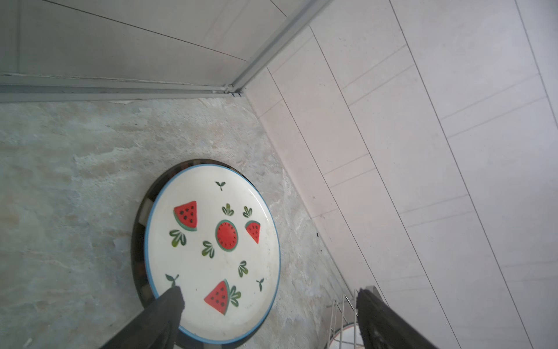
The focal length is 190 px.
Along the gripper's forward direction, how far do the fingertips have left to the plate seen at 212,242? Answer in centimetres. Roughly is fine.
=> 13
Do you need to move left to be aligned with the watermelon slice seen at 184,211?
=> yes
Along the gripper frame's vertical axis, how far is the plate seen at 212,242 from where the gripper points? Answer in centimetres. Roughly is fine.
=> down by 9
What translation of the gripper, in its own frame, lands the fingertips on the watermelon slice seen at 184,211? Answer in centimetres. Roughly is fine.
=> left by 10, down by 4, forward by 14
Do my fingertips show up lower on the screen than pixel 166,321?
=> no
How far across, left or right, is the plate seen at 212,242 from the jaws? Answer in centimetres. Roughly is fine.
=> left by 7
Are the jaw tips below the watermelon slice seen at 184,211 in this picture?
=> yes
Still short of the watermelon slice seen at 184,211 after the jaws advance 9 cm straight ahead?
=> yes
